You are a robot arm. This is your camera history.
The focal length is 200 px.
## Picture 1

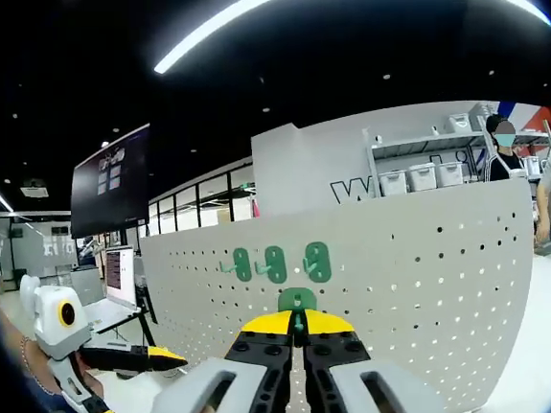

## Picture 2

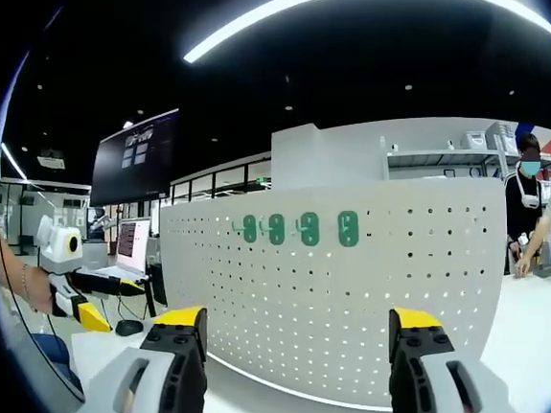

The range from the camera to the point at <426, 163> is 189.3 cm.
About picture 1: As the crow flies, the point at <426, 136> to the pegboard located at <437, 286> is 276.6 cm.
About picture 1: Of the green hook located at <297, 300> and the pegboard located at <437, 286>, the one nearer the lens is the green hook.
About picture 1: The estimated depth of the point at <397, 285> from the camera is 16.4 cm.
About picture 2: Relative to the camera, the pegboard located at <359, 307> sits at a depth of 22.0 cm.
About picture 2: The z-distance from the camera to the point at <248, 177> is 417.1 cm.
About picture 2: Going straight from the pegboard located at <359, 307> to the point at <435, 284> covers 10.2 cm.
